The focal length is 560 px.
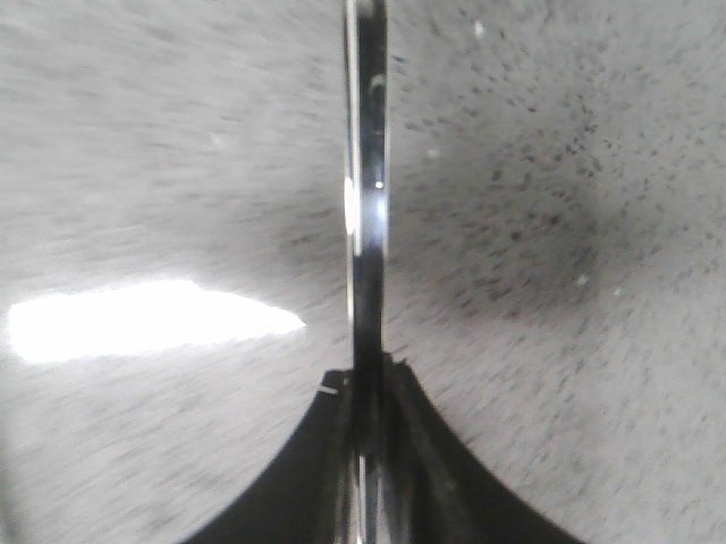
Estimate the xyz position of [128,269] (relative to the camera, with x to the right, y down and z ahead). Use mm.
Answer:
(-72, 3, 174)

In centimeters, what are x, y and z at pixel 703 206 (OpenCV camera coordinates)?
(11.0, -1.7, 17.9)

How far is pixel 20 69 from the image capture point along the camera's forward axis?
0.528 ft

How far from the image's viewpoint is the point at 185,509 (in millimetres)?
192

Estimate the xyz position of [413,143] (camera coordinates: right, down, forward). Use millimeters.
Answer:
(16, -35, 171)

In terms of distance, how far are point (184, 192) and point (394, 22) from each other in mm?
80

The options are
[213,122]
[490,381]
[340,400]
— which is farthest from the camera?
[490,381]

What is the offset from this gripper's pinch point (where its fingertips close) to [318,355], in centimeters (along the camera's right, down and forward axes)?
(-1.7, 0.0, 6.7)

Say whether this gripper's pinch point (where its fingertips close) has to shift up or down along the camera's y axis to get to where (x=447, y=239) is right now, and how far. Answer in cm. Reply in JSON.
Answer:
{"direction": "up", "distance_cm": 3.8}

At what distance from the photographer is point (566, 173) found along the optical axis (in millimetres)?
175

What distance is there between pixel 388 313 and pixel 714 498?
0.136 metres

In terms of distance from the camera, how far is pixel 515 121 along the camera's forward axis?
0.561 feet

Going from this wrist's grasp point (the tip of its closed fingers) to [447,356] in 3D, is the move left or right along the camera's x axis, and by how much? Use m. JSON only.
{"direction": "right", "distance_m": 0.026}

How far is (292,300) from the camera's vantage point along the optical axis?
0.179 meters

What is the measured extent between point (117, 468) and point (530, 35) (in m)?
0.190

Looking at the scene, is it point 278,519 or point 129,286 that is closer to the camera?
point 278,519

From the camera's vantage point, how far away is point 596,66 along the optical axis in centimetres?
16.9

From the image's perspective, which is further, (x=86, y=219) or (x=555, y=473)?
(x=555, y=473)

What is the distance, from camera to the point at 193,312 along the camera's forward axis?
0.585 feet

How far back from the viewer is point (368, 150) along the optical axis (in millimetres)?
102

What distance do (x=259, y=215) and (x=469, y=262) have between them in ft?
0.223

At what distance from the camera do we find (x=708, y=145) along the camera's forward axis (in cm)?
17.6

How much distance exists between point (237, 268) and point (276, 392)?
0.143ft

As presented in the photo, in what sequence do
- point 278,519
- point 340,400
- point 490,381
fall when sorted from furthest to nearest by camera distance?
1. point 490,381
2. point 340,400
3. point 278,519

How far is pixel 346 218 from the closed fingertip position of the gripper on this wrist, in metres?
0.074

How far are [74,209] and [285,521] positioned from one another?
0.138 meters

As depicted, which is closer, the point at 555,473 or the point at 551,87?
the point at 551,87
